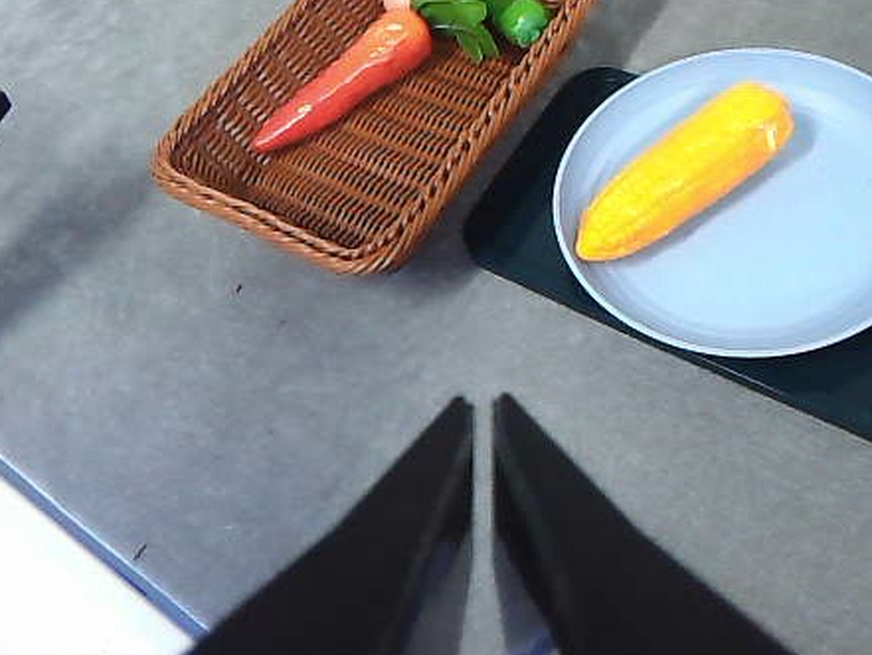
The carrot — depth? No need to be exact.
Approximately 57 cm
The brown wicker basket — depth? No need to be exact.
Approximately 56 cm
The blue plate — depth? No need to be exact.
Approximately 46 cm
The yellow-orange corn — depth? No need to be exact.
Approximately 46 cm
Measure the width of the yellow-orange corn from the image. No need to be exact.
Approximately 4 cm
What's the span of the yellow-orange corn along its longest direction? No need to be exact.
Approximately 14 cm
